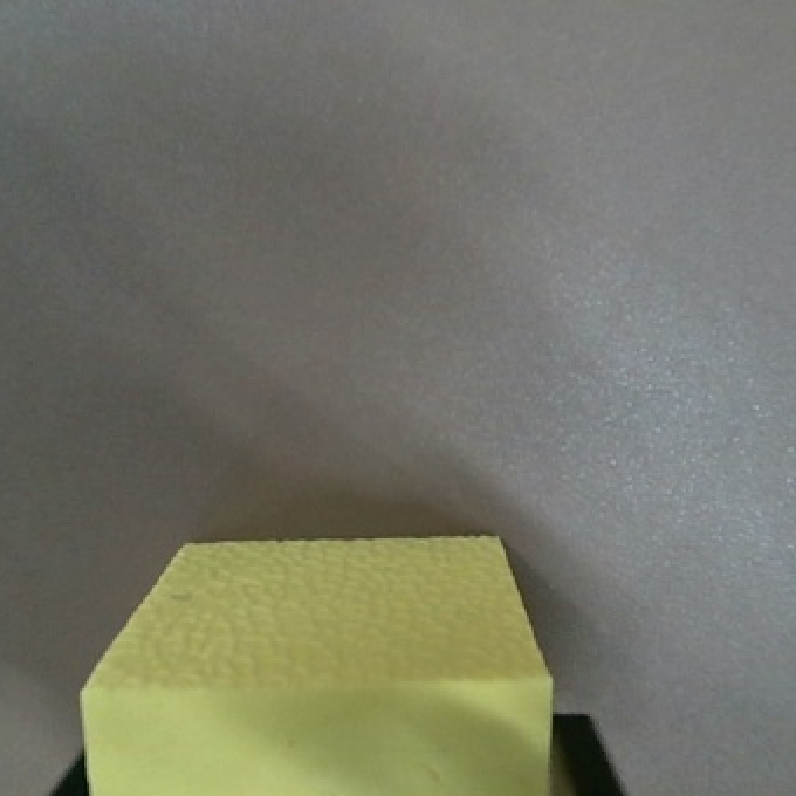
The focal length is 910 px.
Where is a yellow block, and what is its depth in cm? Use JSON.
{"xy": [317, 715], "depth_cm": 11.2}
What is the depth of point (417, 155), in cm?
16.0
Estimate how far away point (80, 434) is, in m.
0.17
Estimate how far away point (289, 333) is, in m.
0.17
